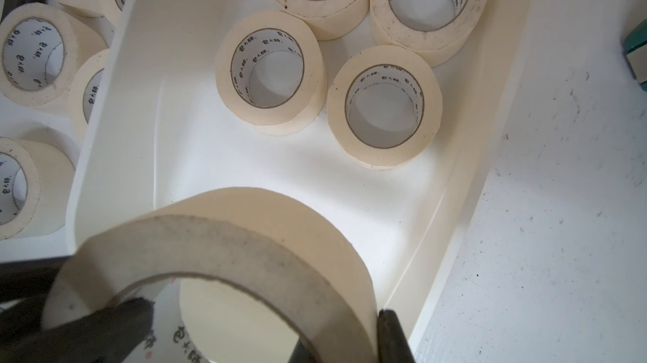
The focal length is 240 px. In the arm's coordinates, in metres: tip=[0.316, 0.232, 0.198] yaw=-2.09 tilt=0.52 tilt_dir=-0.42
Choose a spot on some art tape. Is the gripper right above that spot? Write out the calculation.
Art tape: at (332, 14)
Going straight down, the gripper lands at: (356, 333)
Gap right in the image ≈ -0.027 m
Gap up in the image ≈ 0.235 m
Image right, in the arm's axes = (cos(yaw), sin(yaw)) = (cos(-2.09), sin(-2.09)) = (-0.496, -0.868)
Image up, in the arm's axes = (-sin(yaw), cos(yaw)) = (0.868, -0.496)
Move = gap right · image right + gap up · image up = -0.027 · (-0.496, -0.868) + 0.235 · (0.868, -0.496) = (0.217, -0.093) m
New position = tip + move = (0.316, 0.232) + (0.217, -0.093) = (0.533, 0.139) m
Distance to move = √(0.217² + (-0.093)²) = 0.236 m
Lined up (within 0.02 m)? 0.236 ≥ 0.02, so no
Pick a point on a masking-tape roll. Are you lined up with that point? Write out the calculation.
Masking-tape roll: at (389, 64)
Going straight down, the gripper lands at: (356, 333)
Gap right in the image ≈ 0.031 m
Gap up in the image ≈ 0.185 m
Image right, in the arm's axes = (cos(yaw), sin(yaw)) = (cos(-2.09), sin(-2.09)) = (-0.496, -0.868)
Image up, in the arm's axes = (-sin(yaw), cos(yaw)) = (0.868, -0.496)
Move = gap right · image right + gap up · image up = 0.031 · (-0.496, -0.868) + 0.185 · (0.868, -0.496) = (0.145, -0.119) m
New position = tip + move = (0.316, 0.232) + (0.145, -0.119) = (0.461, 0.113) m
Distance to move = √(0.145² + (-0.119)²) = 0.188 m
Lined up (within 0.02 m)? 0.188 ≥ 0.02, so no
